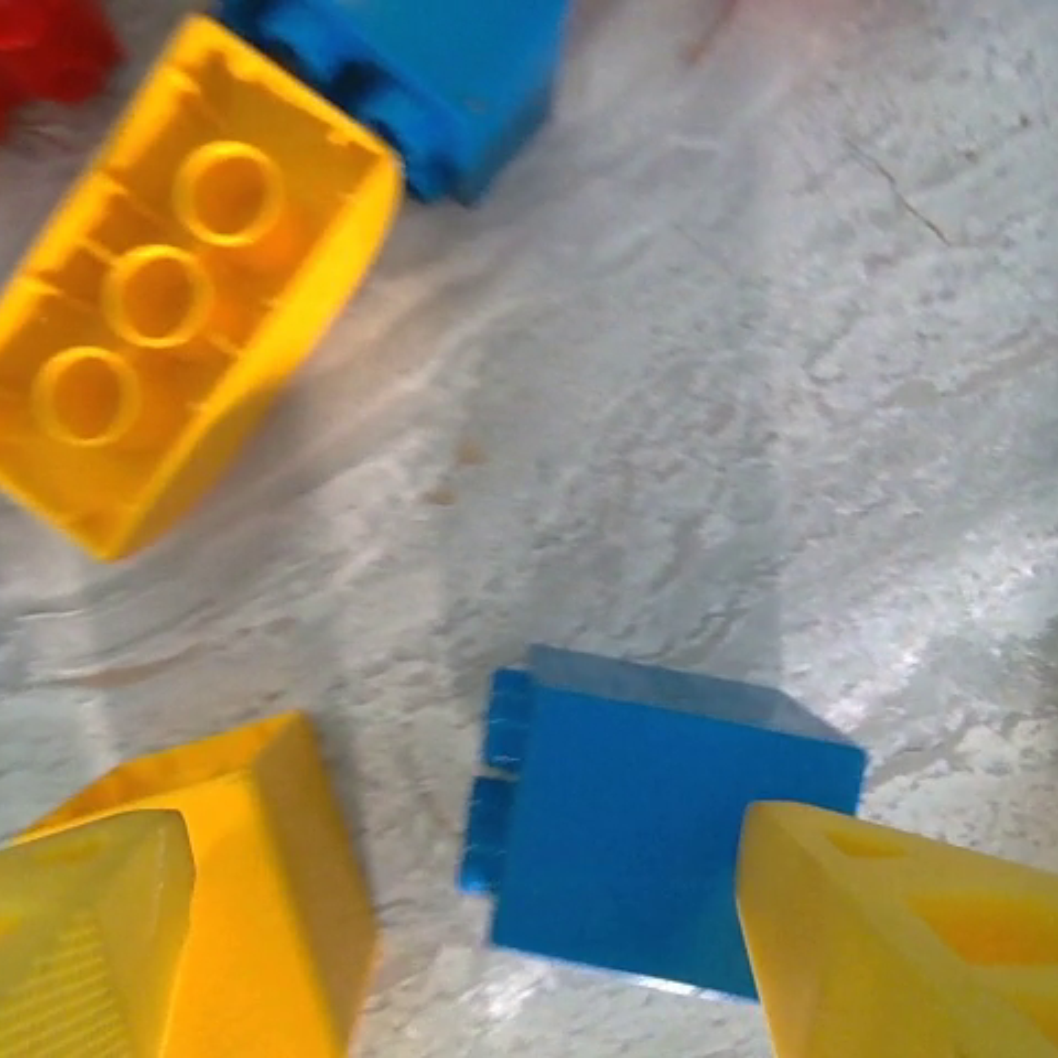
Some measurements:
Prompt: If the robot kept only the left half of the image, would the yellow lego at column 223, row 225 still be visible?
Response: yes

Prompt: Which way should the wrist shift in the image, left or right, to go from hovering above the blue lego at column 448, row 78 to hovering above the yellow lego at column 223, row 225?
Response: left

